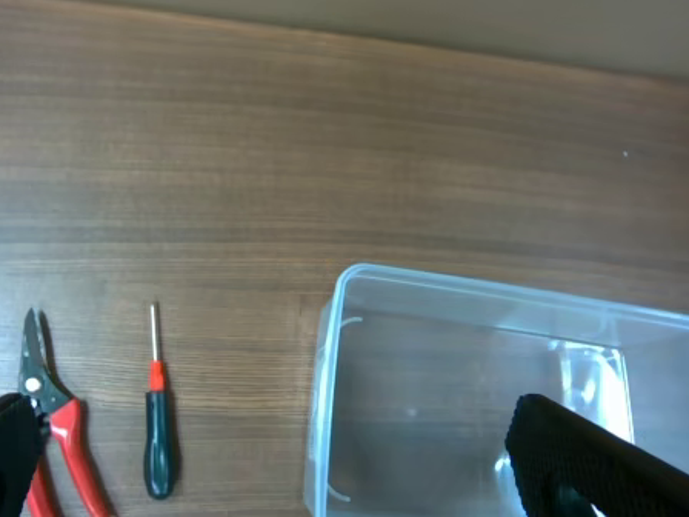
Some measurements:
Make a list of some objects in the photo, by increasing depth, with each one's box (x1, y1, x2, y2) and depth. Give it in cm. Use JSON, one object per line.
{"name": "black and red screwdriver", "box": [145, 302, 177, 500], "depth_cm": 36.3}
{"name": "red-handled pliers", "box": [18, 309, 109, 517], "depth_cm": 36.9}

